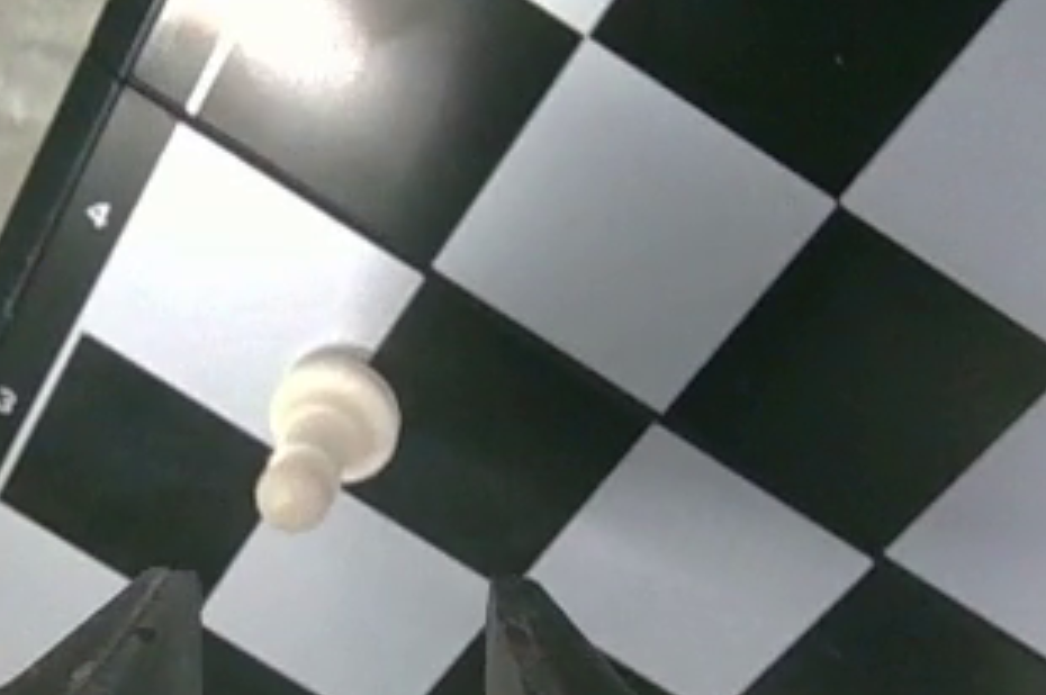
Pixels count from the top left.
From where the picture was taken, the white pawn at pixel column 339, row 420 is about 0.177 m away.
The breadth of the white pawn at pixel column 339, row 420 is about 0.020 m.
